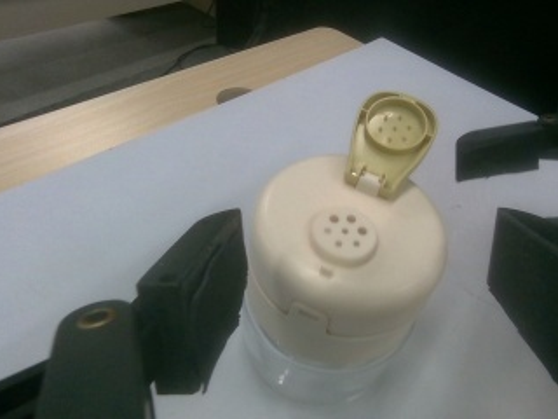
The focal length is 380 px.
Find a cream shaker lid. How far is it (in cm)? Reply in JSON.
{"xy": [346, 254], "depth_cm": 12.8}
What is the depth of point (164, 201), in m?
0.279
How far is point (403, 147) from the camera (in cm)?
15.8
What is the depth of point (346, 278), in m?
0.127
